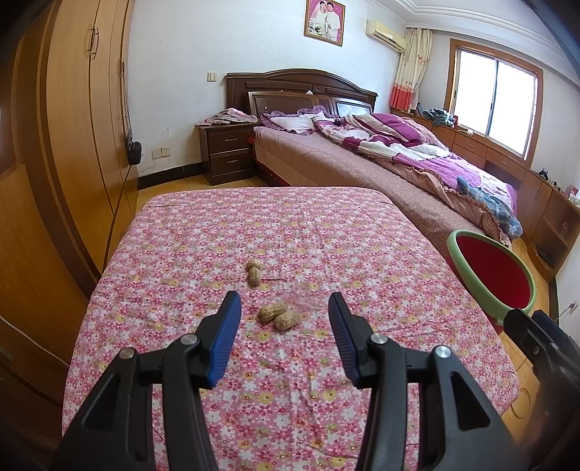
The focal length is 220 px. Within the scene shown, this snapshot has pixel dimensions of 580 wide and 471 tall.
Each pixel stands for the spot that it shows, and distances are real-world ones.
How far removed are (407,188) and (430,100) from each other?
3.086m

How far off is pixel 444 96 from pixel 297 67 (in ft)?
7.814

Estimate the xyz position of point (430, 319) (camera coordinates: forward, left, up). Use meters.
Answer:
(0.229, -0.184, -0.102)

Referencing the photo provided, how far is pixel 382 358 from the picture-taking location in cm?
6.6

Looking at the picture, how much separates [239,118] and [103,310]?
72.53 inches

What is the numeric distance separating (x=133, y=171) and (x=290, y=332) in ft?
6.009

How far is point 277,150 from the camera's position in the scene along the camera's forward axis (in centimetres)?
149.4

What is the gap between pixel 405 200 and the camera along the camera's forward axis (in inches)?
31.62

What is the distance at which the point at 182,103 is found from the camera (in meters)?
1.530

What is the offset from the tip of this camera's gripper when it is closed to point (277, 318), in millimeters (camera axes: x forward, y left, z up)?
(92, 10, -48)

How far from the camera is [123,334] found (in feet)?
0.613

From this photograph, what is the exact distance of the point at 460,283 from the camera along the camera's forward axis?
0.271 meters

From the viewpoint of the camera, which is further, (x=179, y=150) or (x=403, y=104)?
(x=403, y=104)

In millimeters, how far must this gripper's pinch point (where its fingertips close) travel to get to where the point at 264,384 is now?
109

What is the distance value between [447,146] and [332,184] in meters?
2.479

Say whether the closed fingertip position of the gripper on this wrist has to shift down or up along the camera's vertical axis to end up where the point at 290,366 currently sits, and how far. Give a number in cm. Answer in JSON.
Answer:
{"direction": "down", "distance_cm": 8.7}

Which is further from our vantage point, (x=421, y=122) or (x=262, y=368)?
(x=421, y=122)

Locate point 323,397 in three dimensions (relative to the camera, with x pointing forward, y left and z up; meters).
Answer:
(0.164, -0.033, -0.144)

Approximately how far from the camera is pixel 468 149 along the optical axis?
2027 millimetres

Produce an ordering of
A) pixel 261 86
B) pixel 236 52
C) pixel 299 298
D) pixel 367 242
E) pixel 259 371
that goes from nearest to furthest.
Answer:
pixel 259 371
pixel 299 298
pixel 367 242
pixel 236 52
pixel 261 86

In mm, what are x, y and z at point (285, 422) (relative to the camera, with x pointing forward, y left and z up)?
(143, 1, -158)

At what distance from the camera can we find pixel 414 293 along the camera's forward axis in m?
0.266

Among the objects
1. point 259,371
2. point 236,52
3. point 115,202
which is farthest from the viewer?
point 236,52

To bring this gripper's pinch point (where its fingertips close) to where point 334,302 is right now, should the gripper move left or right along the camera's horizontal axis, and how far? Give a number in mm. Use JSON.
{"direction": "right", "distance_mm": 24}

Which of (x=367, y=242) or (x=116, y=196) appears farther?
(x=116, y=196)

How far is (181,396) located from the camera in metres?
0.048

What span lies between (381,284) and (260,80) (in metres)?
2.200
